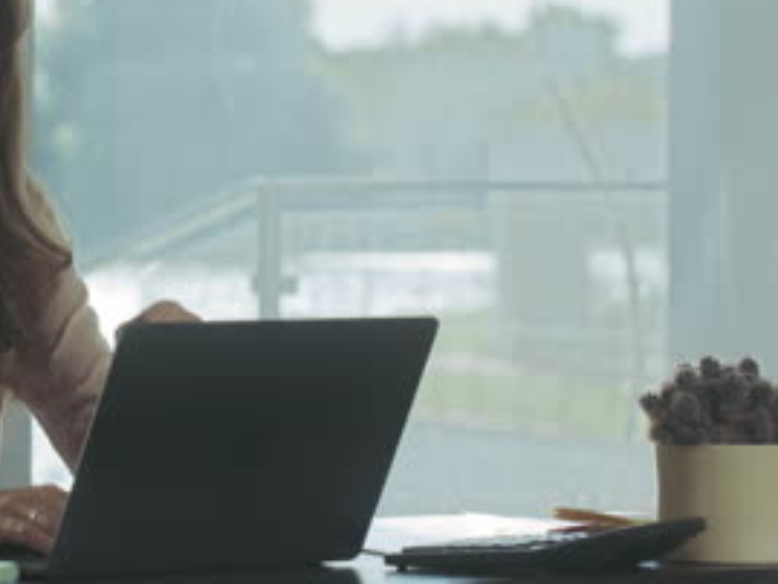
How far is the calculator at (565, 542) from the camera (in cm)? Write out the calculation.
Edges: (384, 560), (707, 527)
True size ≈ 24.1 cm
Apparent size = √((707 - 384)² + (560 - 527)²) = 325 px
Focal length ≈ 5100 px
Distance from the camera = focal length × true size / apparent size = 5100 × 24.1 / 325 = 378.2 cm
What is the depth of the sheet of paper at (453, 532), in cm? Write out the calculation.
Edges: (366, 536), (568, 525)
True size ≈ 16.1 cm
Apparent size = √((568 - 366)² + (536 - 525)²) = 202 px
Distance from the camera = focal length × true size / apparent size = 5100 × 16.1 / 202 = 406.5 cm
